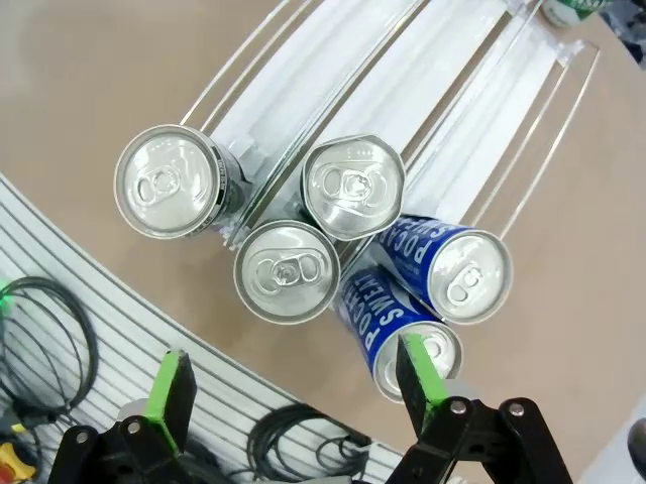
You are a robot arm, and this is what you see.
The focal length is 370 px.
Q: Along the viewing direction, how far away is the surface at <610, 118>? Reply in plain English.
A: The surface at <610, 118> lies at roughly 12.8 in from the camera.
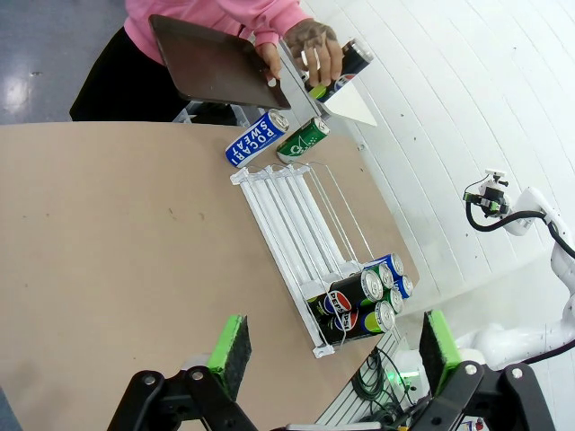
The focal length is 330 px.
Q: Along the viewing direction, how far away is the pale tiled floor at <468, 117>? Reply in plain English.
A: The pale tiled floor at <468, 117> lies at roughly 66.3 in from the camera.
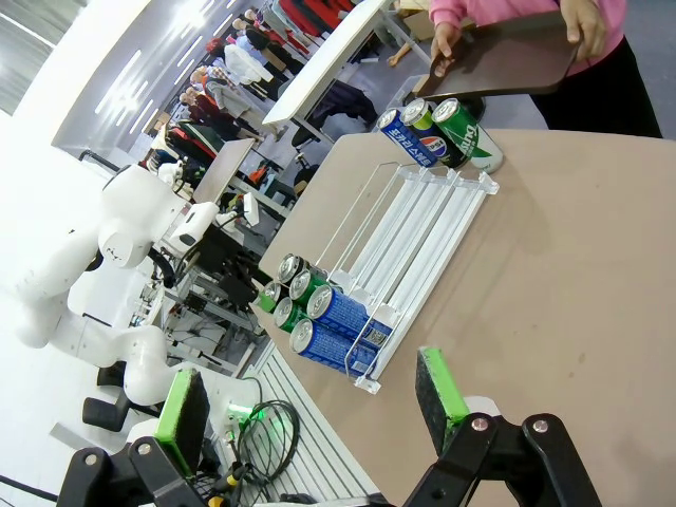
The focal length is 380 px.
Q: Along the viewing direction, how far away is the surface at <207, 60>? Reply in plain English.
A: The surface at <207, 60> lies at roughly 173.5 in from the camera.
